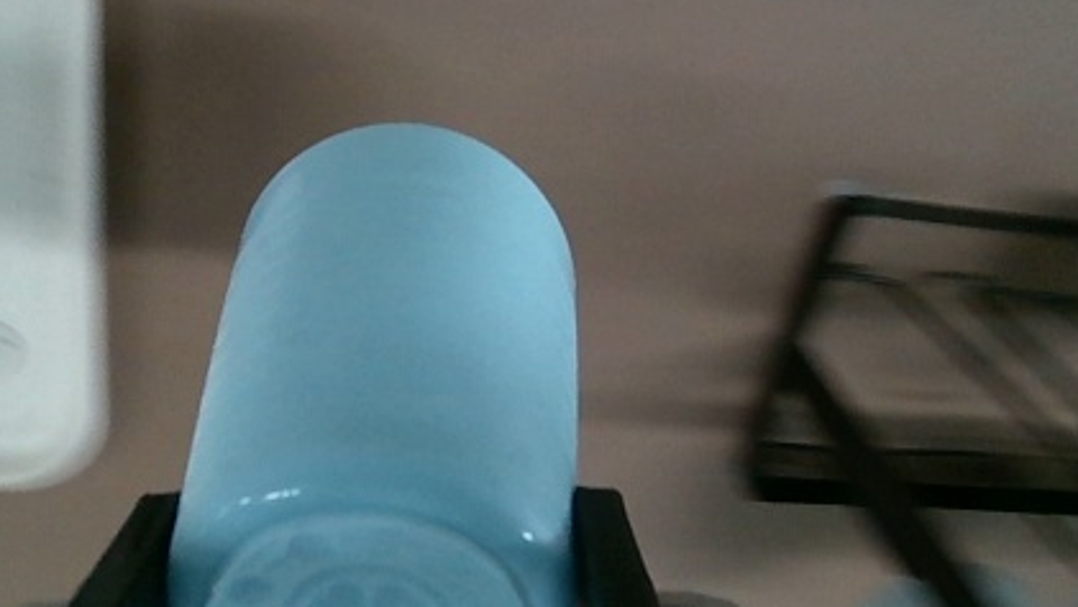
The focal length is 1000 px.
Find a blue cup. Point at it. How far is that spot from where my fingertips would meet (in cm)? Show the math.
Where the fingertips would meet: at (381, 535), depth ~ 16.4 cm
Blue cup: at (370, 577), depth ~ 12.9 cm
Forward = object depth - fingertip depth = 12.9 - 16.4 = -3.5 cm
Right of the fingertips ~ 0.1 cm
Down from the fingertips ~ -0.8 cm
Straight-line distance = sqrt(forward**2 + right**2 + down**2) = sqrt((-3.5)**2 + 0.1**2 + (-0.8)**2) = 3.6 cm
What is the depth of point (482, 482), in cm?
13.0
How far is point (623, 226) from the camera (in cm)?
34.6
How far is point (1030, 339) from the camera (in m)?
0.384
